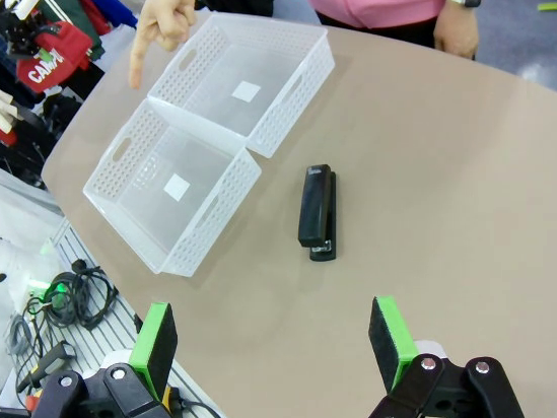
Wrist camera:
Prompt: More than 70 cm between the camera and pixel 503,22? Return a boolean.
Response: true

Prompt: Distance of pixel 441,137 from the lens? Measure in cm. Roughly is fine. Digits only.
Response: 44

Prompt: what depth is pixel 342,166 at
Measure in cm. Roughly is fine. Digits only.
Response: 49

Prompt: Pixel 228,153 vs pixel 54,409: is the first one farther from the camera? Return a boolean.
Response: true

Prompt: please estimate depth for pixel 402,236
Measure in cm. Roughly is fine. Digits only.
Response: 42

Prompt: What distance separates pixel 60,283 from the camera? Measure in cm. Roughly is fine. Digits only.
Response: 84

